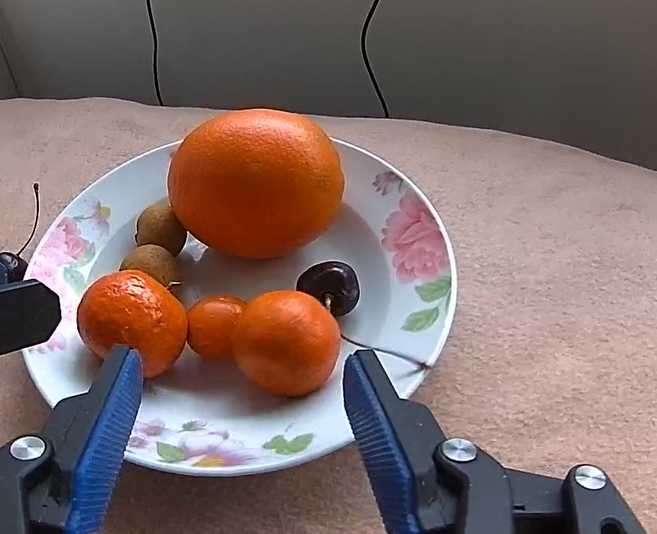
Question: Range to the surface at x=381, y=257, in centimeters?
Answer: That's 20.2 centimeters.

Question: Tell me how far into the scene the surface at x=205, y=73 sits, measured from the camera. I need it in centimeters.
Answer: The camera is 44.4 centimeters from the surface at x=205, y=73.

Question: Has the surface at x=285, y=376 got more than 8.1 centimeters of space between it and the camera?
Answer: Yes.

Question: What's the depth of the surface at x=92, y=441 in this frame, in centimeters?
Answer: 7.4 centimeters, roughly.

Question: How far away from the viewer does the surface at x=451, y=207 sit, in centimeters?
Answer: About 24.8 centimeters.

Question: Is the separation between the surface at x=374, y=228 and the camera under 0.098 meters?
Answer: No.

